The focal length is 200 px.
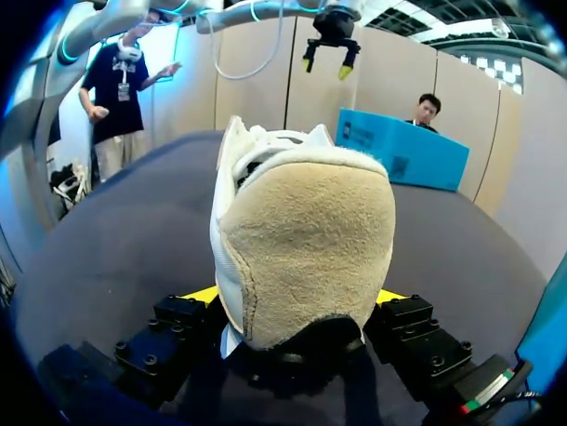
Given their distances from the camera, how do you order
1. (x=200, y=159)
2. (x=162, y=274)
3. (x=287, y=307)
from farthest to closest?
1. (x=200, y=159)
2. (x=162, y=274)
3. (x=287, y=307)

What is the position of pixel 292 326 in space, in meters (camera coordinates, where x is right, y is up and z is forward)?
(0.003, -0.040, 0.060)

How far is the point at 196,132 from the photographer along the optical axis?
0.793 m

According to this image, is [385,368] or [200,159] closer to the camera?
[385,368]

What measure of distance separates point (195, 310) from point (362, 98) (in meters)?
2.025

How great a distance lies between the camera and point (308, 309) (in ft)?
0.193

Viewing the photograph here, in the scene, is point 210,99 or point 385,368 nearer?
point 385,368

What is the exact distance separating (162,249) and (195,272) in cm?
5.4

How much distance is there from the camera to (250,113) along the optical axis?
5.383 ft

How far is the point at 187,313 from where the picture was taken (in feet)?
0.219

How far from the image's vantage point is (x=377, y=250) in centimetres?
5.9

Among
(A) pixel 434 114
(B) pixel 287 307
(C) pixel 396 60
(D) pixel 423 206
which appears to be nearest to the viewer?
(B) pixel 287 307

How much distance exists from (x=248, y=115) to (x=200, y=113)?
0.557 m

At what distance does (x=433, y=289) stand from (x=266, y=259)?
18.7cm

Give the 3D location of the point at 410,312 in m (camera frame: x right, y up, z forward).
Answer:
(0.053, -0.042, 0.061)

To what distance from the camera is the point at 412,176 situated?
378mm

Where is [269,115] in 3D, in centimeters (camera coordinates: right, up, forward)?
(-13.8, 87.1, 160.3)

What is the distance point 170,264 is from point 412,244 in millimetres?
272

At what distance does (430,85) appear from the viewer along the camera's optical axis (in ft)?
3.922

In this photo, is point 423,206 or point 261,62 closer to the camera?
point 423,206

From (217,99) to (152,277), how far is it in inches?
79.07

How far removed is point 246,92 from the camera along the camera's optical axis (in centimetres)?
154.1

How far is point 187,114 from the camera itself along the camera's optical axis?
5.513 ft
